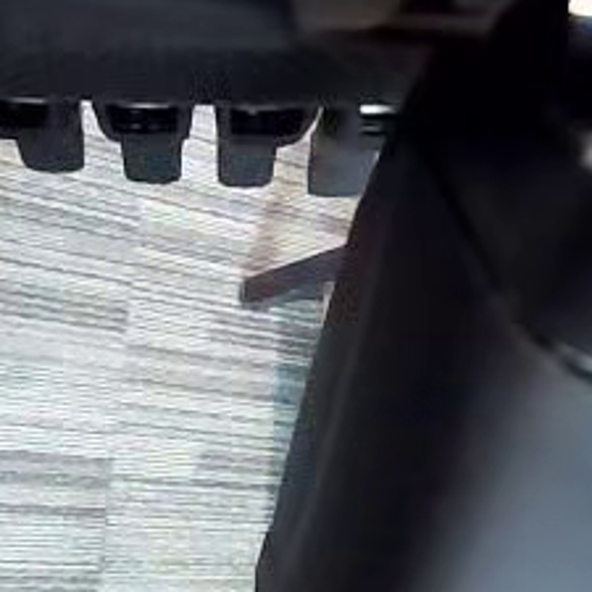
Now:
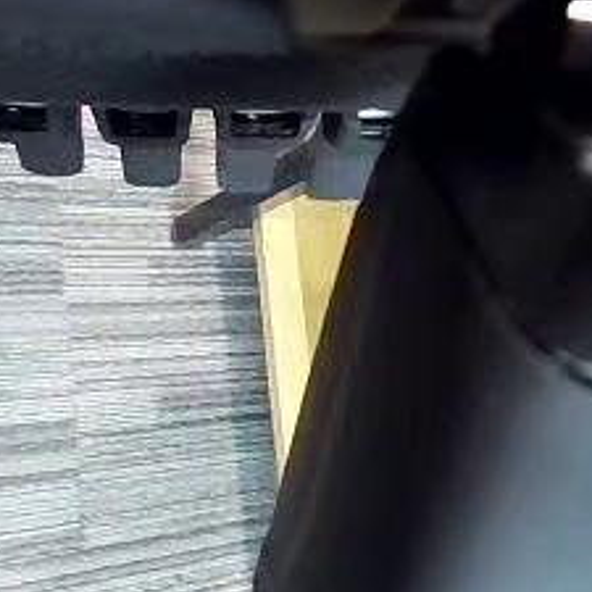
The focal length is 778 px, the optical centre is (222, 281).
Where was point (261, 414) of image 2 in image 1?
hidden
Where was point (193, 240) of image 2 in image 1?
[260, 303]
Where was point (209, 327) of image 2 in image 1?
[261, 391]
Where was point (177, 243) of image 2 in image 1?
[244, 303]
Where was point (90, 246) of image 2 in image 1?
[159, 291]
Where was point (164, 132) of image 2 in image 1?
on the gripper
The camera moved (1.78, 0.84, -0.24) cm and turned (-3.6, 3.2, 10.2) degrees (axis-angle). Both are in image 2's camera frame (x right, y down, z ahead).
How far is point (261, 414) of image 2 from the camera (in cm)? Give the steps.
In image 1: hidden, so can't triangulate
Estimated depth ≈ 66.3 cm
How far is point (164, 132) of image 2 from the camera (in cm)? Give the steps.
In image 1: it moves with the camera, so can't triangulate
Estimated depth ≈ 10.1 cm
